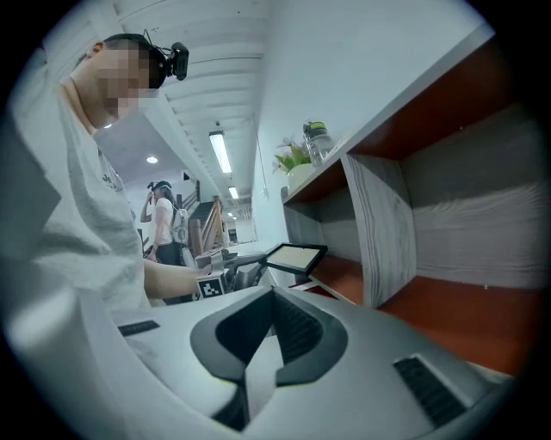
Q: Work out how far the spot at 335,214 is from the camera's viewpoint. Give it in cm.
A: 35.6
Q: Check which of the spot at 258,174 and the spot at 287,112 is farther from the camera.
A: spot at 258,174
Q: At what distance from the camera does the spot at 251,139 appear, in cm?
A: 202.4
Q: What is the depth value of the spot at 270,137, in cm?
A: 93.0
